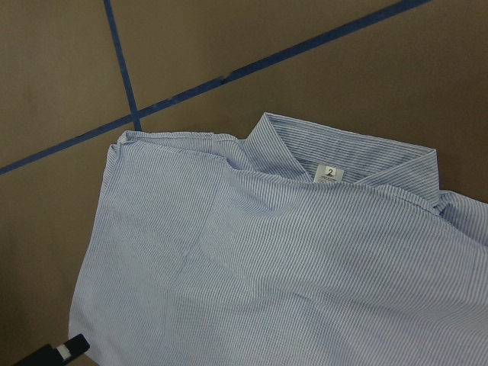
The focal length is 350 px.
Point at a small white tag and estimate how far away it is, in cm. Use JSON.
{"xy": [325, 173], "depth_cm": 34.9}
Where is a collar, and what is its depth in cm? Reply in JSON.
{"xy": [282, 141], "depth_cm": 35.4}
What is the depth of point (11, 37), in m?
0.518
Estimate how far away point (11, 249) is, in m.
0.537
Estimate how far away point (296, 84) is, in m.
0.357
